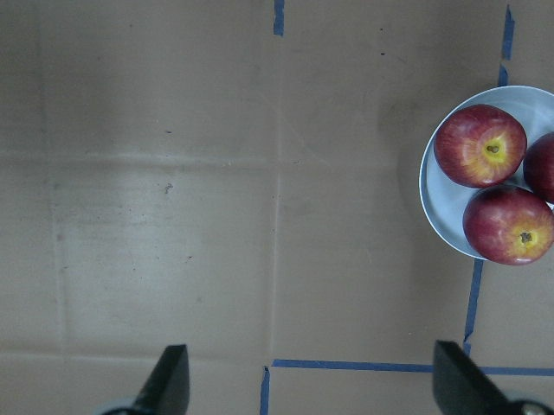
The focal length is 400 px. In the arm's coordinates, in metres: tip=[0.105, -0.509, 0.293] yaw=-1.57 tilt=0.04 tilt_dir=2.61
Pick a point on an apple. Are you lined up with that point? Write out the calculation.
Apple: pixel (479, 147)
Where the gripper would land: (296, 226)
Offset right in the image ≈ 0.166 m
Offset up in the image ≈ 0.083 m
Image right, in the arm's axes = (cos(yaw), sin(yaw)) = (cos(-1.57), sin(-1.57)) = (0.001, -1.000)
Image up, in the arm's axes = (-sin(yaw), cos(yaw)) = (1.000, 0.001)
Move = offset right × image right + offset up × image up = 0.166 × (0.001, -1.000) + 0.083 × (1.000, 0.001) = (0.083, -0.166) m
Target = tip + move = (0.105, -0.509) + (0.083, -0.166) = (0.188, -0.675) m
Length of the move = √(0.083² + (-0.166)²) = 0.186 m
Lined up (within 0.02 m)? 0.186 ≥ 0.02, so no
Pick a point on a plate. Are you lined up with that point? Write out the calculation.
Plate: pixel (530, 104)
Where the gripper would land: (296, 226)
Offset right in the image ≈ 0.244 m
Offset up in the image ≈ 0.128 m
Image right, in the arm's axes = (cos(yaw), sin(yaw)) = (cos(-1.57), sin(-1.57)) = (0.001, -1.000)
Image up, in the arm's axes = (-sin(yaw), cos(yaw)) = (1.000, 0.001)
Move = offset right × image right + offset up × image up = 0.244 × (0.001, -1.000) + 0.128 × (1.000, 0.001) = (0.128, -0.244) m
Target = tip + move = (0.105, -0.509) + (0.128, -0.244) = (0.233, -0.753) m
Length of the move = √(0.128² + (-0.244)²) = 0.276 m
Lined up (within 0.02 m)? 0.276 ≥ 0.02, so no
